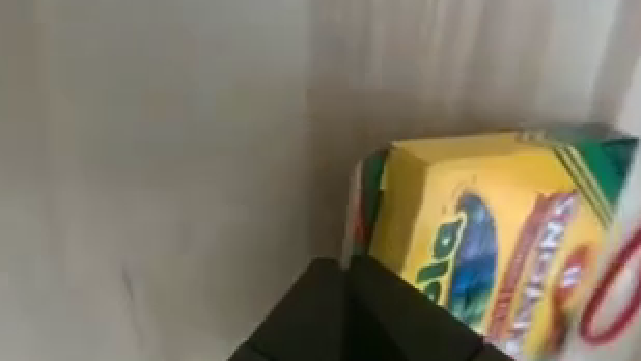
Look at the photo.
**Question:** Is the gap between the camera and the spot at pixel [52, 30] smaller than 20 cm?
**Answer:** yep

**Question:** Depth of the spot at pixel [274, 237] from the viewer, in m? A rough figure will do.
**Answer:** It's roughly 0.13 m from the lens.

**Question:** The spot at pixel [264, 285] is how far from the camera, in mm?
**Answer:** 136 mm, roughly.

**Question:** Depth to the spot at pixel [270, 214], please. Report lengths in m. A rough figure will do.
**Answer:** 0.13 m, roughly.

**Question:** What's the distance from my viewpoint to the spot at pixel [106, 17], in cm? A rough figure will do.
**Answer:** The camera is 9 cm from the spot at pixel [106, 17].

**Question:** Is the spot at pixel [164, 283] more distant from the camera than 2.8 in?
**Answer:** yep

